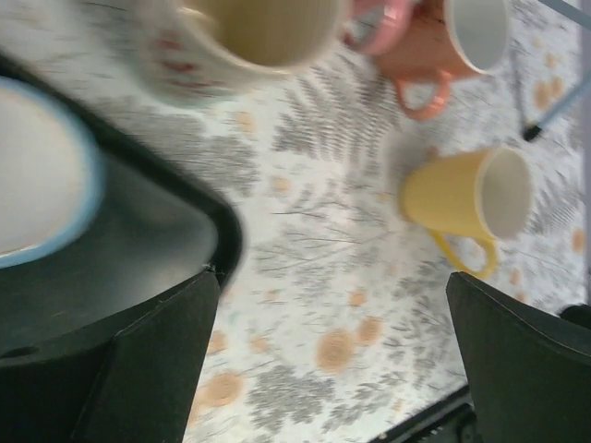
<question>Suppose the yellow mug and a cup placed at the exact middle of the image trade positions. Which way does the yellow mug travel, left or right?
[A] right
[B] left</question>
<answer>[B] left</answer>
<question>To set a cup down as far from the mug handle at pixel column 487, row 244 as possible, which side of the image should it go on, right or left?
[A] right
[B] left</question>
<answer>[B] left</answer>
